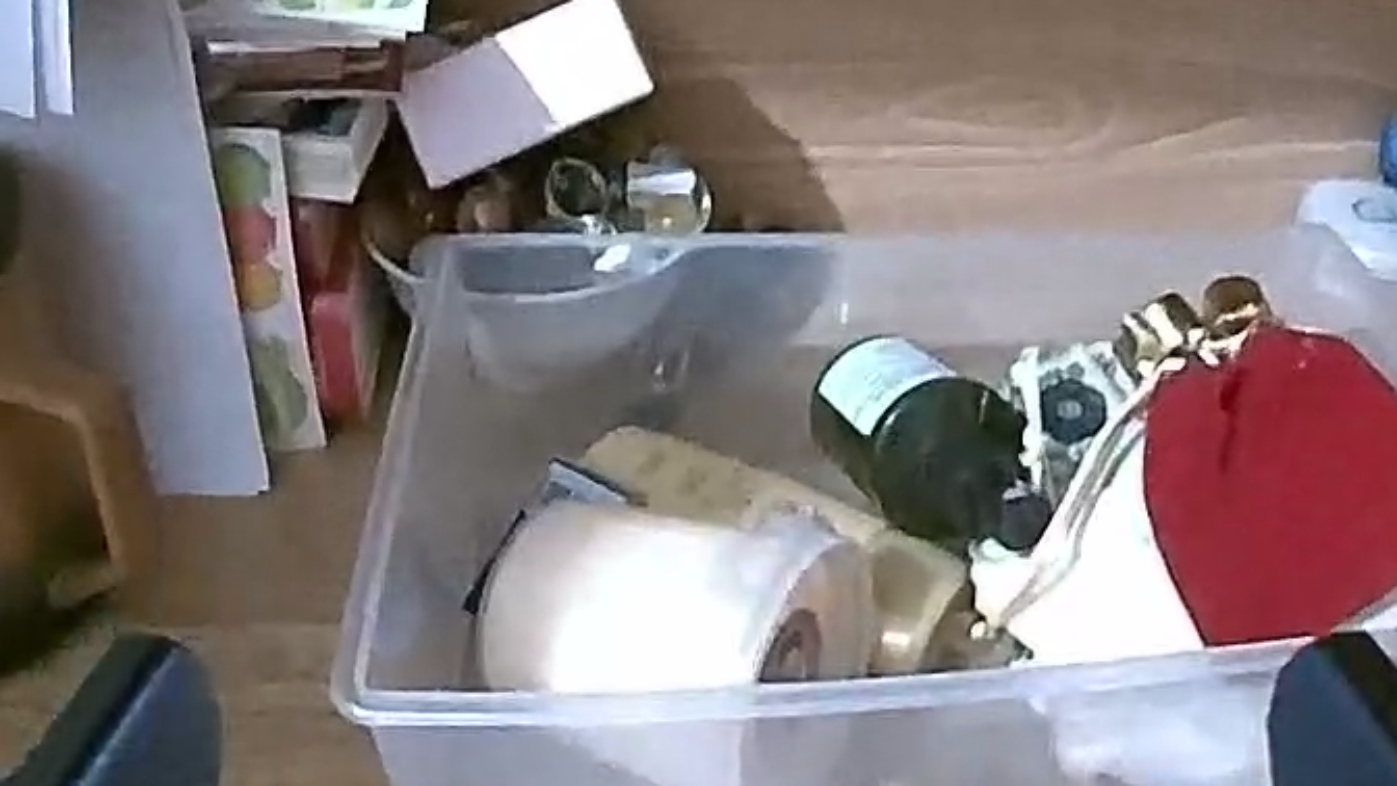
### Does the dark green round bottle stretch wider than 2 centimetres? Return a boolean.
True

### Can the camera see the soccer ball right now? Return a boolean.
False

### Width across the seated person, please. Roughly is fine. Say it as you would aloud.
Not found

### Where in the image can you see the red fabric pouch?
(1310, 491)

